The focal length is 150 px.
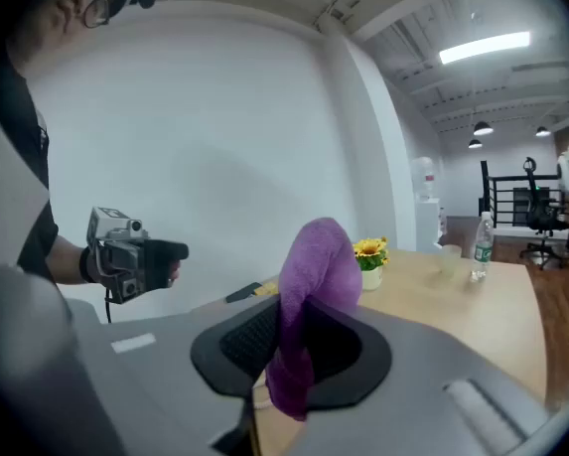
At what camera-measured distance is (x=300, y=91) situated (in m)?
0.81

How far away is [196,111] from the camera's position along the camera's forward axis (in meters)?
0.56

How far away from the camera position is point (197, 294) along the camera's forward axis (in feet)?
2.01

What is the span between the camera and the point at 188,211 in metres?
0.59

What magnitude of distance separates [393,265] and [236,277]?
73.2 centimetres

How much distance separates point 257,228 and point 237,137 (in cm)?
46.7

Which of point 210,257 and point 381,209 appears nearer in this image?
point 210,257

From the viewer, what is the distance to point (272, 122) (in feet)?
2.42

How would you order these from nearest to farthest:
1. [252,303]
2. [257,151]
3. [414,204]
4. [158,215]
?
[252,303]
[158,215]
[257,151]
[414,204]

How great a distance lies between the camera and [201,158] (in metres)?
0.60

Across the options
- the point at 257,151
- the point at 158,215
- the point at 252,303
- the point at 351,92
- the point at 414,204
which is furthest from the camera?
the point at 414,204

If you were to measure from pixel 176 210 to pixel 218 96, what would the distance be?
0.61m

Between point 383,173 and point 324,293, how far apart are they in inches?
45.46

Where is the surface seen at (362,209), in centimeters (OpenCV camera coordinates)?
(64.3, -15.4, 112.8)

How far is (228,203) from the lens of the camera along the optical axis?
2.192 feet

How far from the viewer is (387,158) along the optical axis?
0.87 m

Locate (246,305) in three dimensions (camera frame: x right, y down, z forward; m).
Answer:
(-0.023, 0.047, 0.085)

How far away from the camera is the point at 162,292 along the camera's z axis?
1.774 feet

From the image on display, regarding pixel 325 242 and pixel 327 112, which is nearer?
pixel 325 242

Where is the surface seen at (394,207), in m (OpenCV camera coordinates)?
(0.800, -0.150, 0.923)

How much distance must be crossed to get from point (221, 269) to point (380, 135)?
131.0cm

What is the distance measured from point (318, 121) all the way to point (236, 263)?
40.42 inches

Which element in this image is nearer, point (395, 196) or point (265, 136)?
point (265, 136)
